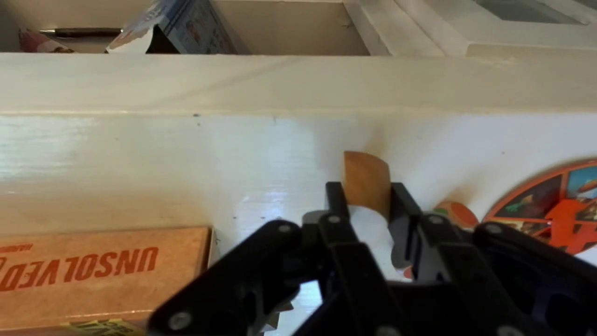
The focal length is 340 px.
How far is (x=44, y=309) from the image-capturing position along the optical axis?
0.159m

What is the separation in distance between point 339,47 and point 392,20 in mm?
186

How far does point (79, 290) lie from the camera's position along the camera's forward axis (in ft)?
0.545

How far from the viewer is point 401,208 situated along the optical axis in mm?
142

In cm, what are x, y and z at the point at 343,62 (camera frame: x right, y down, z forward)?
(2.4, -6.0, 19.3)

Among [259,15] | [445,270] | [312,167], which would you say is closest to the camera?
[445,270]

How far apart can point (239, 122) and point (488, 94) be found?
121mm

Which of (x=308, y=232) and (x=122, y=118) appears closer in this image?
(x=308, y=232)

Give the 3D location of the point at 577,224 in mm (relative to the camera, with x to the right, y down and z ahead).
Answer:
(173, 35, 215)

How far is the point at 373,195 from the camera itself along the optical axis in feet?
0.507

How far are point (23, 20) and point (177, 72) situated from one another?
46.4 centimetres

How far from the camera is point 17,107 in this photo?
0.484 ft

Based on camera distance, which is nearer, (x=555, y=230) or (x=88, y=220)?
(x=88, y=220)

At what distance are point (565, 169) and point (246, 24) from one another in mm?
441

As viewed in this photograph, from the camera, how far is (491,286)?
86mm

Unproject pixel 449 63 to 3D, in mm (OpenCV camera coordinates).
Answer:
(86, -61, 197)

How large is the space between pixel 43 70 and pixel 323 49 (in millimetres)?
414

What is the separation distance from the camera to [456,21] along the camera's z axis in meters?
0.290

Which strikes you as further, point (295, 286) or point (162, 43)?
point (162, 43)

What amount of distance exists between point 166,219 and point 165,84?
7.6cm

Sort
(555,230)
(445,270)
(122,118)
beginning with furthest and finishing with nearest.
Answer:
1. (555,230)
2. (122,118)
3. (445,270)

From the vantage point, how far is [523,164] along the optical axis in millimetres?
180

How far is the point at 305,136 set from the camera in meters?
0.161
